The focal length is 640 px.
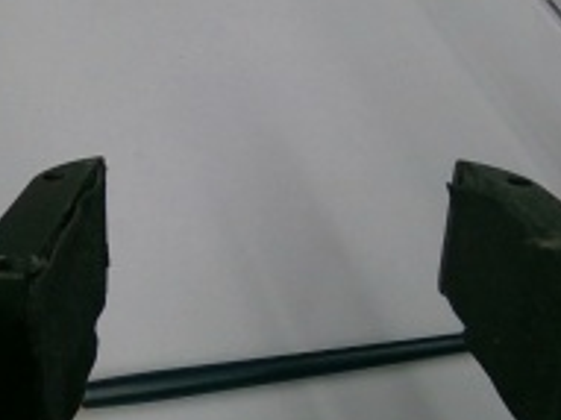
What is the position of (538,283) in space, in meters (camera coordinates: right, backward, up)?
(0.031, -0.081, -0.009)

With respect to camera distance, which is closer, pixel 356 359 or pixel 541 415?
pixel 541 415

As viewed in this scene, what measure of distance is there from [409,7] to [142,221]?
0.118 meters

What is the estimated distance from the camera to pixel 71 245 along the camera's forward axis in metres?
0.080

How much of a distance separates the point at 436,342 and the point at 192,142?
9.6 cm

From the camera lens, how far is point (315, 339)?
0.184 meters

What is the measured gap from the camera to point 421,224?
0.637 feet

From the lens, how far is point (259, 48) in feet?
0.727

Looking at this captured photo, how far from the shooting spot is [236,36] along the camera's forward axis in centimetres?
22.4

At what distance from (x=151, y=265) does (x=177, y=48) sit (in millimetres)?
81

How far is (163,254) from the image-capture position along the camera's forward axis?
19.6cm

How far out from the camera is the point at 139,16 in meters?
0.231

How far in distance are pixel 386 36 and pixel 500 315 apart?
0.149 meters

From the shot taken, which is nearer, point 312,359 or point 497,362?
point 497,362

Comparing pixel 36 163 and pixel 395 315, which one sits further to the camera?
pixel 36 163

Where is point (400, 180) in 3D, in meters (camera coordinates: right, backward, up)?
(0.036, -0.200, 0.009)

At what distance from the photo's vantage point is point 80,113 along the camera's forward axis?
0.217 meters

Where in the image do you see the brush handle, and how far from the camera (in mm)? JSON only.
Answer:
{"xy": [268, 371], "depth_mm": 179}
